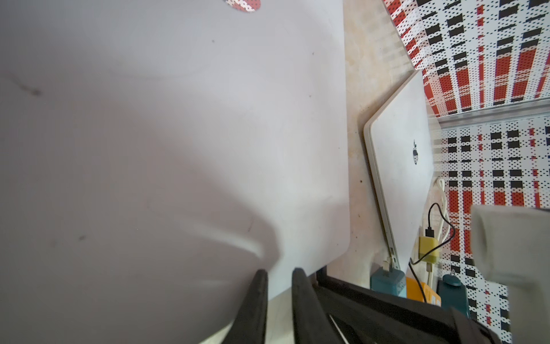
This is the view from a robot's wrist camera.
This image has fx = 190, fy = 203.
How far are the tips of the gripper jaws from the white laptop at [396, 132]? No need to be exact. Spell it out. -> Twenty-four centimetres
